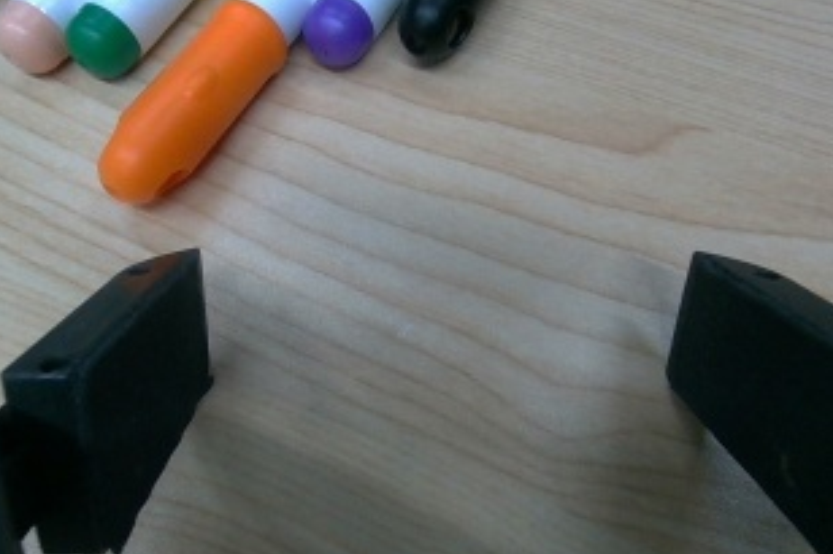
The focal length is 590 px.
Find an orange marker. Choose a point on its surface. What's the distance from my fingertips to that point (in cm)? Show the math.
Where the fingertips would meet: at (426, 293), depth ≈ 11.2 cm
Orange marker: at (185, 112), depth ≈ 11.2 cm
Ahead = object depth - fingertip depth = 11.2 - 11.2 = 0.0 cm
Right of the fingertips ≈ -4.6 cm
Down from the fingertips ≈ -3.5 cm
Distance = sqrt(ahead^2 + right^2 + down^2) = sqrt(0.0^2 + (-4.6)^2 + (-3.5)^2) = 5.8 cm
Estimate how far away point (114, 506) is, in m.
0.064
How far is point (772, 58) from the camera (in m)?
0.136
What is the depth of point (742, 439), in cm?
7.6
